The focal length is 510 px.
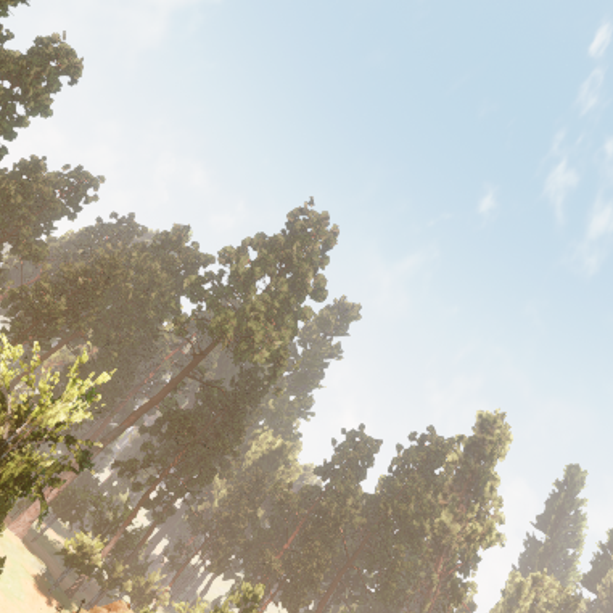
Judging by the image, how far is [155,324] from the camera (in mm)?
76419

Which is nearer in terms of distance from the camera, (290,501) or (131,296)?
(131,296)

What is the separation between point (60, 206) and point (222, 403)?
32.3 metres

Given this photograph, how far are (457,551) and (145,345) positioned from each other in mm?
56041

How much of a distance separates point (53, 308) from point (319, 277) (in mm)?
33520

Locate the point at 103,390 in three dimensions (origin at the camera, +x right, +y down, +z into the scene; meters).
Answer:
(-26.61, 10.44, 74.36)

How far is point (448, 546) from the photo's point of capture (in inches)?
3303

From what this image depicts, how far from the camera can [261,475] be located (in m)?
79.6

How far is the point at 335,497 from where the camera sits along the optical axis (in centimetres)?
7801

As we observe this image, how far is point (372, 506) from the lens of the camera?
8279 cm

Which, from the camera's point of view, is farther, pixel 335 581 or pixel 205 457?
pixel 335 581

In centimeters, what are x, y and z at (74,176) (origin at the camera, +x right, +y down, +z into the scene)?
(-2949, -1733, 6795)

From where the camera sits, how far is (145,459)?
208ft

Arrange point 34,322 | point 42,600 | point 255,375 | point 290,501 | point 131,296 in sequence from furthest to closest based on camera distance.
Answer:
point 290,501, point 255,375, point 131,296, point 34,322, point 42,600

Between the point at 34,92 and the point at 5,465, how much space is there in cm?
3551

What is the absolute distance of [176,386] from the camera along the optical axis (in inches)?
2848

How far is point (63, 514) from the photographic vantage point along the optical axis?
70991 mm

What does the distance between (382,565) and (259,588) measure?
30108mm

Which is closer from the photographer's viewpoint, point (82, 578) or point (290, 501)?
point (82, 578)

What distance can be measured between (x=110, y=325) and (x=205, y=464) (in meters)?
22.1

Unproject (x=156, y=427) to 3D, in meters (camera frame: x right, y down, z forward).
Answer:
(-17.48, 13.82, 66.69)

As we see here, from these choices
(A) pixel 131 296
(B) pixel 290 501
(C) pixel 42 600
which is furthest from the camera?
(B) pixel 290 501

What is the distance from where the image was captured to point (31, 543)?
6828 cm
